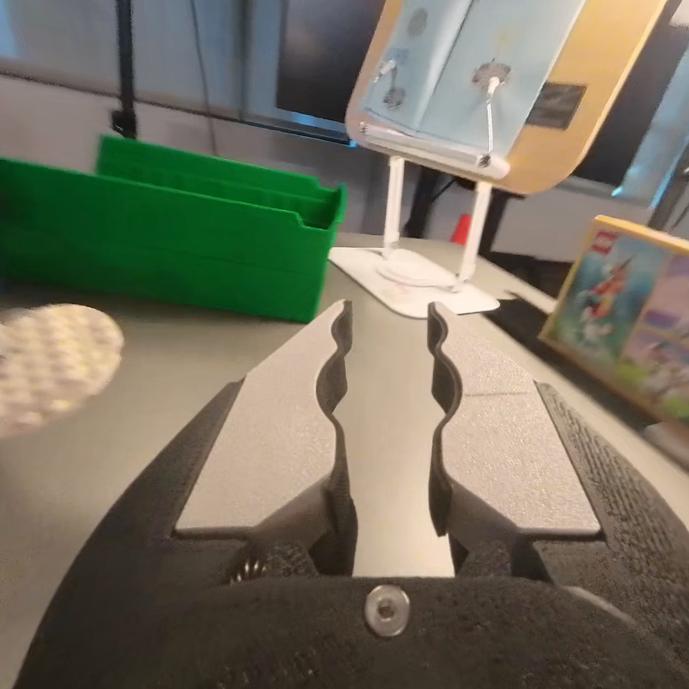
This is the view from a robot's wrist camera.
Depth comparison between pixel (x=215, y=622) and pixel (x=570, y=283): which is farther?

Pixel (x=570, y=283)

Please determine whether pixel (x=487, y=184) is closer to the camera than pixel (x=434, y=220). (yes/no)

Yes

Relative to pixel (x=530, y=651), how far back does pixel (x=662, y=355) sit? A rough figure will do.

10 inches

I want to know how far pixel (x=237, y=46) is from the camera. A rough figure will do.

91 inches

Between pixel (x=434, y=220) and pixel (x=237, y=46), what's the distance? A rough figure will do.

65 inches

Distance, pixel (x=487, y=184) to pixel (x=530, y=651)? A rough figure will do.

18 inches

